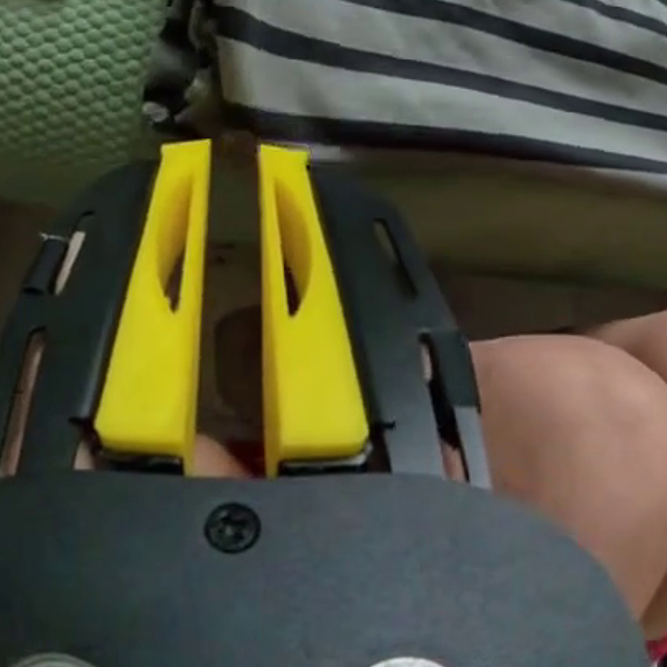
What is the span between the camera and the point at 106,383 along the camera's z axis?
0.07 meters

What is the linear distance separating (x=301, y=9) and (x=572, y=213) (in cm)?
22.4

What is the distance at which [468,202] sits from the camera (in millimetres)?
263

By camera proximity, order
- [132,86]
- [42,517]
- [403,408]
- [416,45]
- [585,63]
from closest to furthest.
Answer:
[42,517] → [403,408] → [132,86] → [416,45] → [585,63]

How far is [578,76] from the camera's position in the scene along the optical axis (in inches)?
9.79

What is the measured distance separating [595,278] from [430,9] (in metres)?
0.28

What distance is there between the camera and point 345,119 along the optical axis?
19.9 cm

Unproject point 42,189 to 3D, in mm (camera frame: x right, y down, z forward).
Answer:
(-147, -66, 194)

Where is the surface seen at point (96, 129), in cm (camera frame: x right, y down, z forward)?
(-10.7, -8.8, 17.5)

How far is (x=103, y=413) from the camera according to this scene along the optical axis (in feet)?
0.22

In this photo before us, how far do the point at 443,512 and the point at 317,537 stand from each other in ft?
0.06

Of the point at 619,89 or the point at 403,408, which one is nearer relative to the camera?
the point at 403,408

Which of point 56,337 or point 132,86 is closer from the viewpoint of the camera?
point 56,337

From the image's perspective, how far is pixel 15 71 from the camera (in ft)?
0.48

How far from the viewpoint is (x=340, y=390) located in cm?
7.8

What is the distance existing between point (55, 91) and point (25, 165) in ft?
0.14

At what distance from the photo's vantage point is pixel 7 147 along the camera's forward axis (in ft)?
0.55

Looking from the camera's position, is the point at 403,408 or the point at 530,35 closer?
the point at 403,408

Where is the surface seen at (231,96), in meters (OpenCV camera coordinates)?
(-0.041, -0.097, 0.171)

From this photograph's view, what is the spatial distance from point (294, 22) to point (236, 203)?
0.09 metres

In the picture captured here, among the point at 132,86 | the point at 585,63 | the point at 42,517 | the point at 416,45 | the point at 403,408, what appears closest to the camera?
the point at 42,517

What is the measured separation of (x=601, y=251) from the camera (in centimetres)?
33.5

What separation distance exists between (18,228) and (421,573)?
2.068 feet
